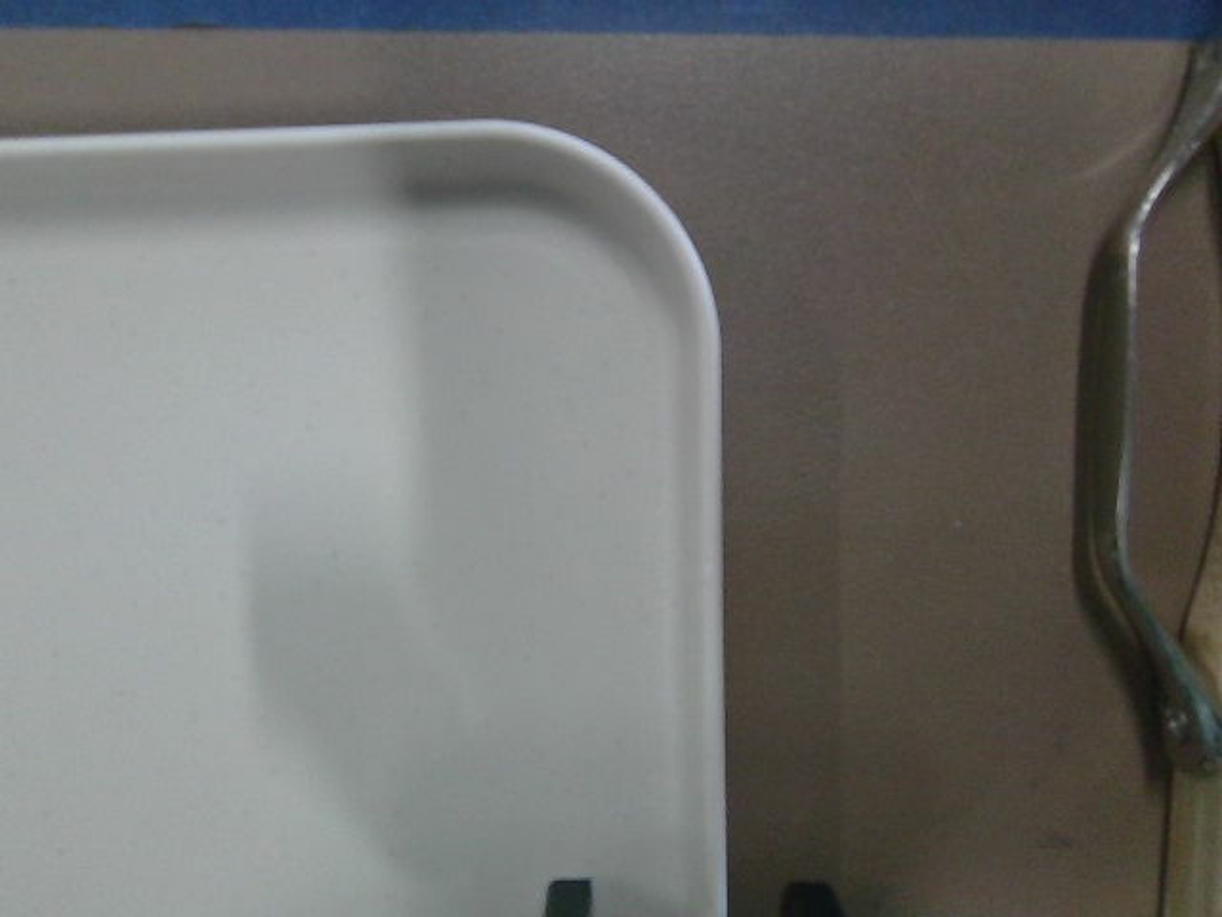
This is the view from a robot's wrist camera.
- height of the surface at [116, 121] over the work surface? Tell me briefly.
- It's 0.000 meters up.
